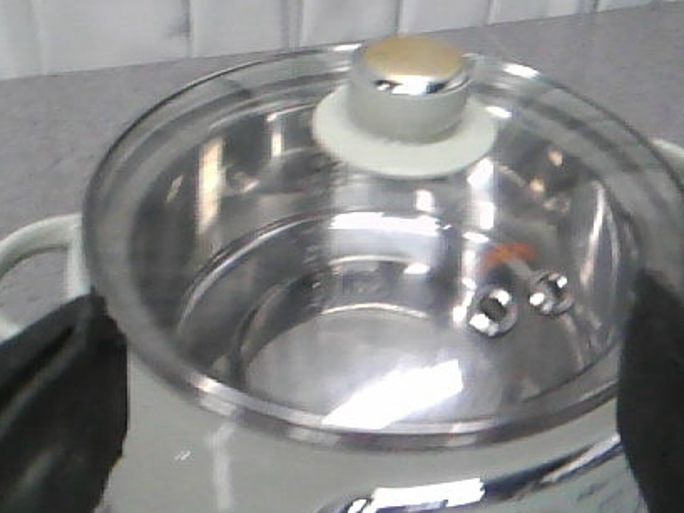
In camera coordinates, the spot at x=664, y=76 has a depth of 0.70 meters.
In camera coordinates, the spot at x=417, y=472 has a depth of 0.24 meters.
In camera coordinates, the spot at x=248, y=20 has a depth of 0.68 meters.
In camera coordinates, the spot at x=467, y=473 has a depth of 0.24 meters.
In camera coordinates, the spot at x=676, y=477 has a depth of 0.10 meters.
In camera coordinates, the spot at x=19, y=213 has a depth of 0.53 meters.
